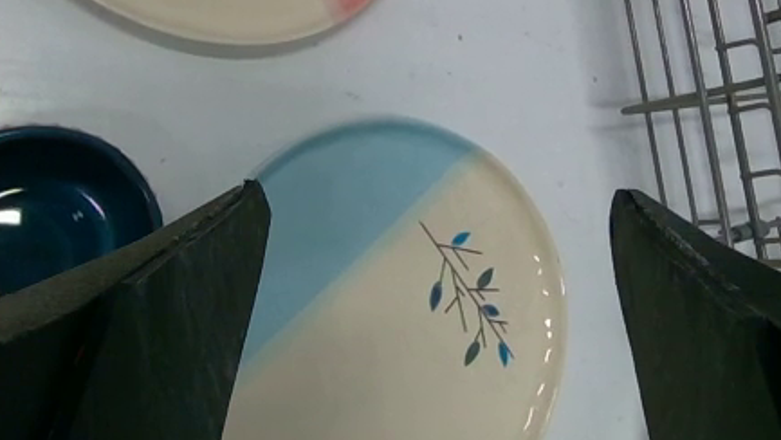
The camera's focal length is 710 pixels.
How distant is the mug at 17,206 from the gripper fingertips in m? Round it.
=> 0.19 meters
